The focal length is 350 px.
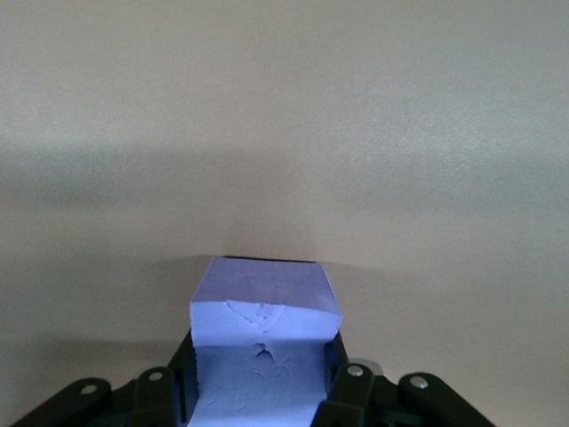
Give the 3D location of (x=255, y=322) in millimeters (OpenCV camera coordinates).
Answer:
(-12, 41, 132)

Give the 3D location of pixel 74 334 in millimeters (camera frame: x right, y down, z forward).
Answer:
(-126, 70, 202)

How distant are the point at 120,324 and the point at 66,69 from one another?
143 millimetres

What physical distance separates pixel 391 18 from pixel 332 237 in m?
0.120

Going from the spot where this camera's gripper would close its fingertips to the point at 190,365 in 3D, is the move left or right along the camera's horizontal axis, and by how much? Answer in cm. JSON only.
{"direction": "left", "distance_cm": 2.5}

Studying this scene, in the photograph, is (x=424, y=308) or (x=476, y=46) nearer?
(x=476, y=46)

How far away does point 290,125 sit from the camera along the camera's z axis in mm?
185

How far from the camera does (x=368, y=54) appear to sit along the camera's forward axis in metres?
0.180

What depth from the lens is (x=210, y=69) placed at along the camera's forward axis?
18.0cm

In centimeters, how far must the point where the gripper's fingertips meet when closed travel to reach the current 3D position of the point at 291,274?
3.4

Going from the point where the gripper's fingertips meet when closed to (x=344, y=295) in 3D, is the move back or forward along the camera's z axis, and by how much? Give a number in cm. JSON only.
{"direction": "forward", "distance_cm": 3.7}

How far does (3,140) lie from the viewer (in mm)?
184

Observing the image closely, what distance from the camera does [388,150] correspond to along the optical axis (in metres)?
0.188

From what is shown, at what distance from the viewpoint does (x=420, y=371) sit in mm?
209

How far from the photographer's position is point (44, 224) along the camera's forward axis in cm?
19.2

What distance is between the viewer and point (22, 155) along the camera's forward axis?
186 mm

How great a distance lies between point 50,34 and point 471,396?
12.46 inches

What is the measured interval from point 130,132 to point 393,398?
17.4 cm

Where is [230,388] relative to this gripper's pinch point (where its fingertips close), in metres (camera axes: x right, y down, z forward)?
(-0.011, 0.009, -0.027)

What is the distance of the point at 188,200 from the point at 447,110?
0.490ft

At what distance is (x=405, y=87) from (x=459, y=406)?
151 mm

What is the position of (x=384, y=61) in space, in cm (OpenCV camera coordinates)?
(5.2, -8.1, 18.0)

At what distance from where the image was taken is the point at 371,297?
0.201m
